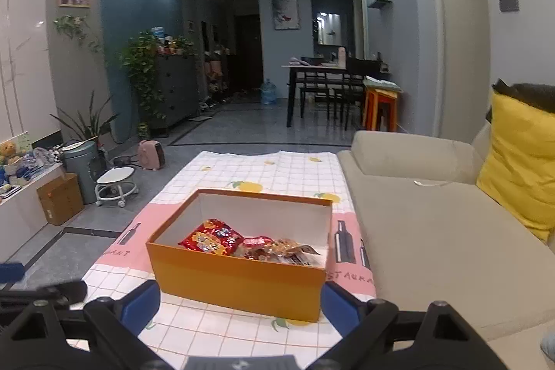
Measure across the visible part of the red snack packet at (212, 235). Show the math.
Physical size: about 10.3 cm
Edges: (191, 232), (242, 241)
Size in pixels = sqrt((242 - 191)^2 + (241 - 232)^2) = 52 px
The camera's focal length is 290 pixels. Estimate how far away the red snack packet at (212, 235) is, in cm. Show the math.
Depth = focal length * physical size / size in pixels = 290 * 10.3 / 52 = 57.4 cm
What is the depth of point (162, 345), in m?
0.415
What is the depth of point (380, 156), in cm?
100.6
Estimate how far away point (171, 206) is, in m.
0.824
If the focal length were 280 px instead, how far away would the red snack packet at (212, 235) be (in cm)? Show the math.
Depth = focal length * physical size / size in pixels = 280 * 10.3 / 52 = 55.5 cm
